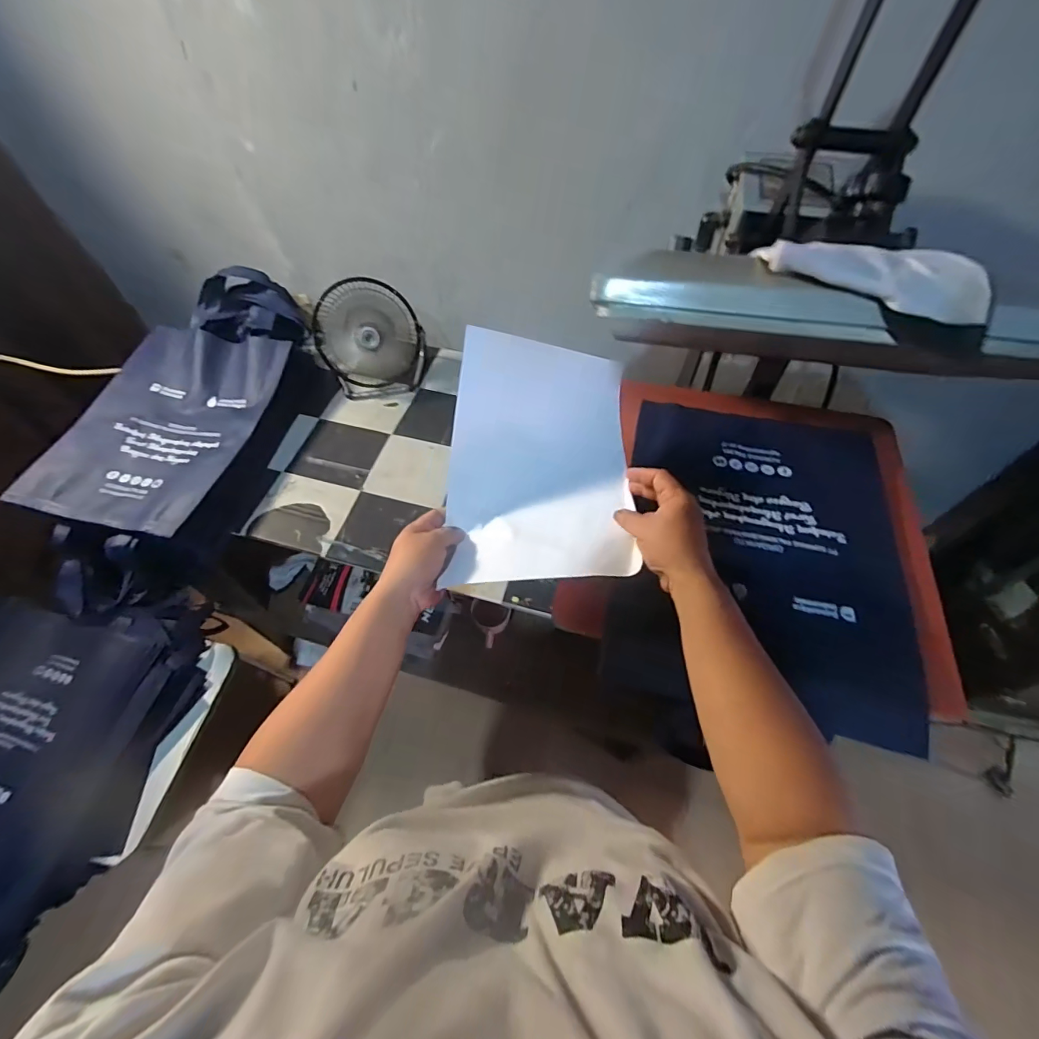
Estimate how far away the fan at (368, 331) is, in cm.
81.1
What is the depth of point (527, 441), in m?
0.414
